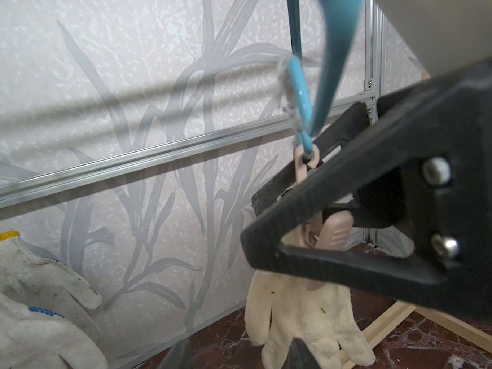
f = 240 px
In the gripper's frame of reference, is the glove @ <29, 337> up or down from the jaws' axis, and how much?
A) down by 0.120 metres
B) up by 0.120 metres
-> A) down by 0.120 metres
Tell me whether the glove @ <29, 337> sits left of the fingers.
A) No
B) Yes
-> B) Yes
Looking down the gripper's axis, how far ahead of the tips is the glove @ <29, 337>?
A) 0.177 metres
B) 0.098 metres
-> B) 0.098 metres
